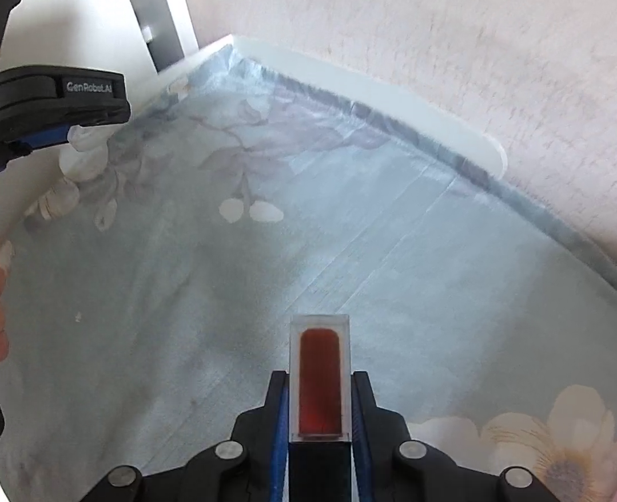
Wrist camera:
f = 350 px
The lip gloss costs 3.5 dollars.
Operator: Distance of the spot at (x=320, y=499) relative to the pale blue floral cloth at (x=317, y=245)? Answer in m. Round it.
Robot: That's roughly 0.14 metres.
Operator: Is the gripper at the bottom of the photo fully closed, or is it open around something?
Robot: It is partly open, with its jaws held around a small clear and red item.
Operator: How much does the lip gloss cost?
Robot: The lip gloss costs 3.5 dollars.
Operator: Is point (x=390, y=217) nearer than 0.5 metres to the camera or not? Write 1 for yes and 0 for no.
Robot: 1
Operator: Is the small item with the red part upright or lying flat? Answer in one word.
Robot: Upright
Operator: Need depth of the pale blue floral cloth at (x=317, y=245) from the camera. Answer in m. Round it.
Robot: It's about 0.20 metres away.
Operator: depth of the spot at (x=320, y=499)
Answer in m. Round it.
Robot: 0.08 metres from the camera.
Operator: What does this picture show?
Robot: A gripper holds a small clear and red tube-like item over a pale blue floral covering next to a light wall, with part of another black device at the left.
